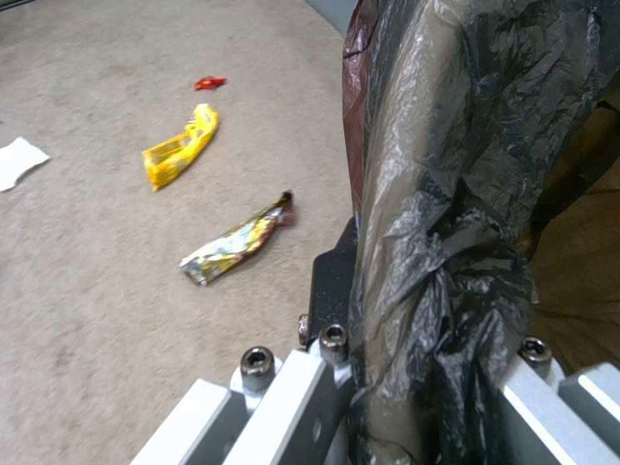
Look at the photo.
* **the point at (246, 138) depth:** 33.1 in
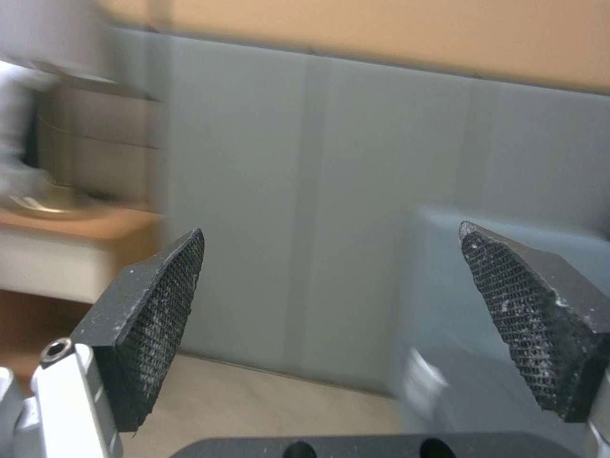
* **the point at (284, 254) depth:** 41.2 in
